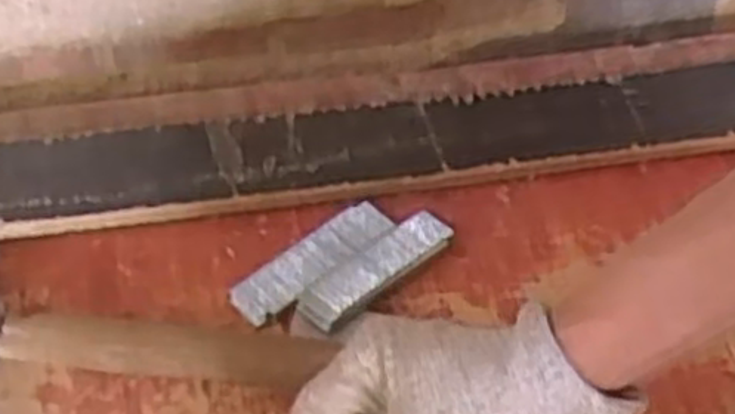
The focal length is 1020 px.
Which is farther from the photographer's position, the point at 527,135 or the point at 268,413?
the point at 527,135

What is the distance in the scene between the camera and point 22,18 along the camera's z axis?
0.661 metres

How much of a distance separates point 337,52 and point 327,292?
0.244 m

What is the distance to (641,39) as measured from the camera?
31.69 inches

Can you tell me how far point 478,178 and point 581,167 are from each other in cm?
7.2

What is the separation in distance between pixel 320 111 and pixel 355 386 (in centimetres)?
29.6

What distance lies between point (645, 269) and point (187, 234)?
0.310m

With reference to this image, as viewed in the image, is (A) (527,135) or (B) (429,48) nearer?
(A) (527,135)

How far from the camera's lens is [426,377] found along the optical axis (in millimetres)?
419

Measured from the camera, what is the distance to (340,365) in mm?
446

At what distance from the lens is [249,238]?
2.051 feet

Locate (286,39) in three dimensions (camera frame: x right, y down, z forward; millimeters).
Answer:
(-59, -121, 744)

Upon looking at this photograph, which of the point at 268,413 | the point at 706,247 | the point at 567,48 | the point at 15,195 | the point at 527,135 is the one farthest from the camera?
the point at 567,48

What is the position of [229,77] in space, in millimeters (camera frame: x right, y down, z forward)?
(-101, -95, 752)

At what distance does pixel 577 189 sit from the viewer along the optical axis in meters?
0.681

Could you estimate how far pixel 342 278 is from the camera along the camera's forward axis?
0.592 m

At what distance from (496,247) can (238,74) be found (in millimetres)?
241

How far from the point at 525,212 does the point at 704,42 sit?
0.800 feet

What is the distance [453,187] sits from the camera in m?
0.665

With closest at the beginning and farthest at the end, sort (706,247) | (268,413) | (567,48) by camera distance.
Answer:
1. (706,247)
2. (268,413)
3. (567,48)

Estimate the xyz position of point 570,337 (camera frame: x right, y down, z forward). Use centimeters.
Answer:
(8.0, 5.2, 40.8)

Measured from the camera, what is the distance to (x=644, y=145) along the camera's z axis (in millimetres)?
700

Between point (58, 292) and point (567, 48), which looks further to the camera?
point (567, 48)
